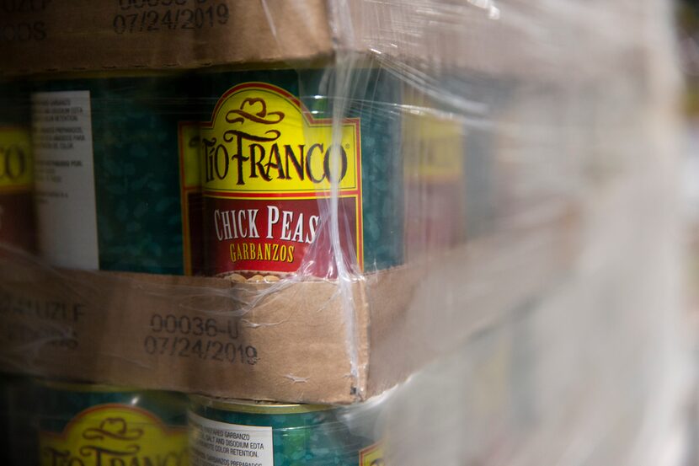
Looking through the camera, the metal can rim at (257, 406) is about 37 centimetres away.
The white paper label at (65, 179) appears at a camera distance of 40 centimetres.
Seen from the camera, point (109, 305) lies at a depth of 39 centimetres.
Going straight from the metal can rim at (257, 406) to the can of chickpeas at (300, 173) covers 8 centimetres.
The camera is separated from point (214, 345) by 38 centimetres.
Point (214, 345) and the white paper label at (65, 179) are 9 centimetres apart.
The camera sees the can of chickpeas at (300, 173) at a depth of 36 centimetres.
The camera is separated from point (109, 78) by 39 centimetres.
